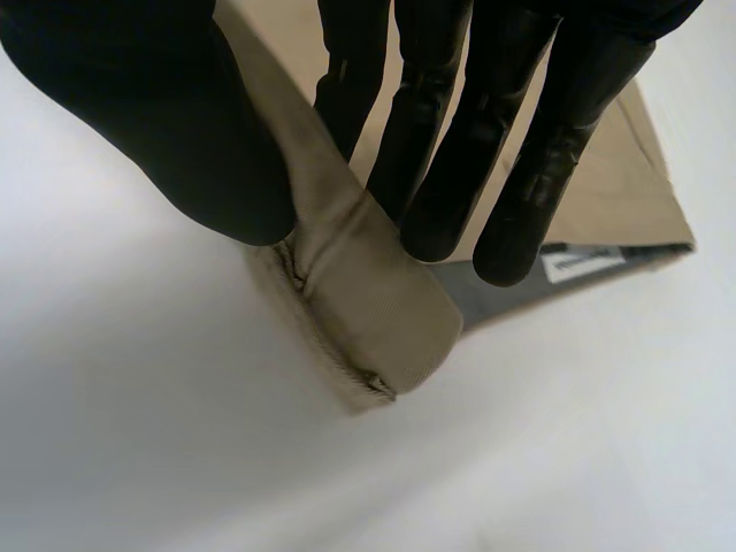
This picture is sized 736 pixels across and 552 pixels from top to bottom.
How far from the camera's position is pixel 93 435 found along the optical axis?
298 millimetres

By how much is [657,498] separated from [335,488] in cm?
33.9

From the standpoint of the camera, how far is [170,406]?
0.313 m

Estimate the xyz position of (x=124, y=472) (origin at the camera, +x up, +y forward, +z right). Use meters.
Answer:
(-0.133, 0.300, -0.160)

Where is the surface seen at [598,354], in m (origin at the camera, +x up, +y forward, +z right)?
(-0.083, 0.451, 0.235)

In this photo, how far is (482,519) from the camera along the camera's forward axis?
39.4 cm

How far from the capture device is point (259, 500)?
0.322 metres

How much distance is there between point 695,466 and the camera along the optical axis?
46.5cm

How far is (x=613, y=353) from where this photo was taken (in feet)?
1.494

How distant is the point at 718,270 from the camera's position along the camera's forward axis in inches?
19.51

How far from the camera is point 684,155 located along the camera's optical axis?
50.6 cm

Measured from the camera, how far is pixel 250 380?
0.330m

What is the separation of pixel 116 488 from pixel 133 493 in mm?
12

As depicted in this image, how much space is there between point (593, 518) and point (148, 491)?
39.5 centimetres

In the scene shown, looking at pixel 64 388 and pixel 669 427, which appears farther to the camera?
pixel 669 427

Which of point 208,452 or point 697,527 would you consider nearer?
point 208,452

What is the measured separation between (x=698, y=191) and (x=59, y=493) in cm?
65.3

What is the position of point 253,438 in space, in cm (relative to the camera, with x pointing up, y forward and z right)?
(-12.0, 32.6, -8.0)

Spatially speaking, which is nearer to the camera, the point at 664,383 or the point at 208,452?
the point at 208,452

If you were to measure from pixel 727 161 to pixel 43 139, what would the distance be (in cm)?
67.5

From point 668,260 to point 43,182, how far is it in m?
0.579
